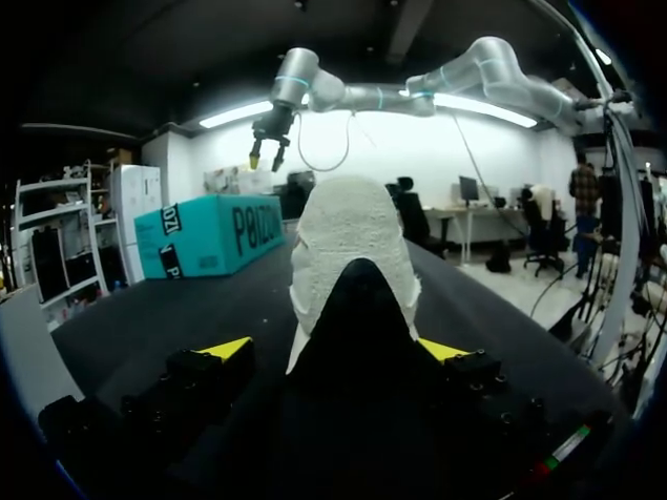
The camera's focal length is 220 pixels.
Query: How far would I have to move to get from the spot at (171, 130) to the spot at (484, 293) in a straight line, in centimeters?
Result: ~420.3 cm
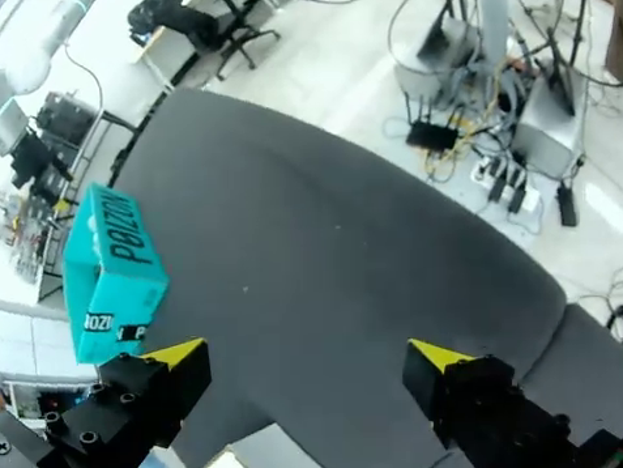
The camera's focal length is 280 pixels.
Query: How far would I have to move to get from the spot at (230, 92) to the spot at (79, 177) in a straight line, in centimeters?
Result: ~211.1 cm
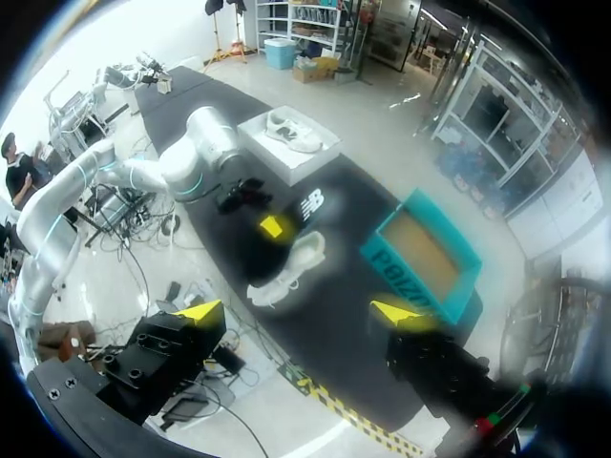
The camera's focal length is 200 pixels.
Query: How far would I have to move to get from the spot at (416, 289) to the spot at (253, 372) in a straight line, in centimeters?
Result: ~107.1 cm
